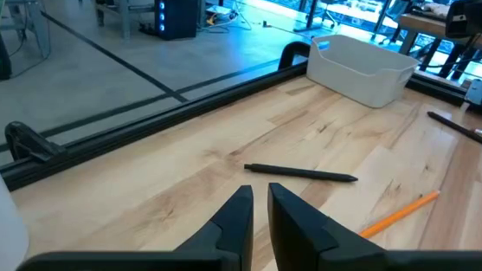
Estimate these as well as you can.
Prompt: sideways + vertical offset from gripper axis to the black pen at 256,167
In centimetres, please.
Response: Right by 1.8 cm and down by 8.6 cm

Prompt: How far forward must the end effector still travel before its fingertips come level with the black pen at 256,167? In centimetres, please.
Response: 22.1 cm

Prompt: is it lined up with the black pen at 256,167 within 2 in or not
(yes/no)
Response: No

